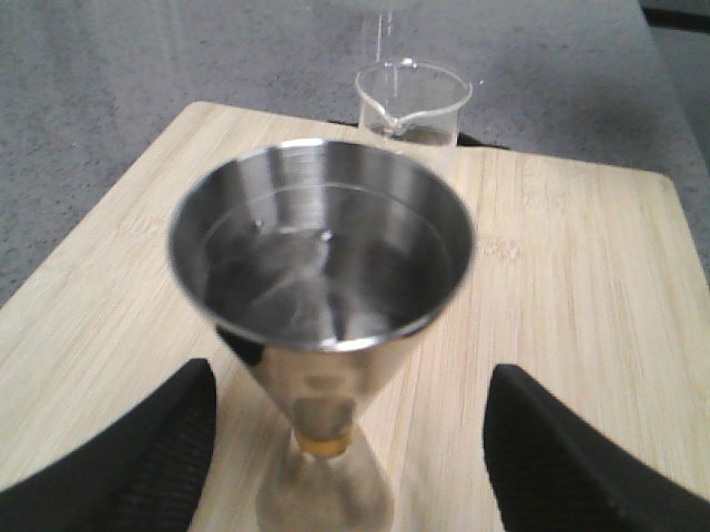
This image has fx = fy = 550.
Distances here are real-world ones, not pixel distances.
est. distance the spot at pixel column 430, row 432 to the spot at pixel column 217, row 484 = 70 millimetres.
depth gap the spot at pixel column 401, row 431 vs the spot at pixel column 353, row 293 = 69 millimetres.
the spot at pixel column 179, row 409 depth from viewpoint = 90 millimetres.
the spot at pixel column 41, row 175 depth estimate = 299 millimetres.
camera-nearest of the spot at pixel column 194, row 232 and the spot at pixel column 430, row 432 = The spot at pixel column 194, row 232.
the spot at pixel column 401, row 431–the spot at pixel column 353, row 293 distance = 88 millimetres.
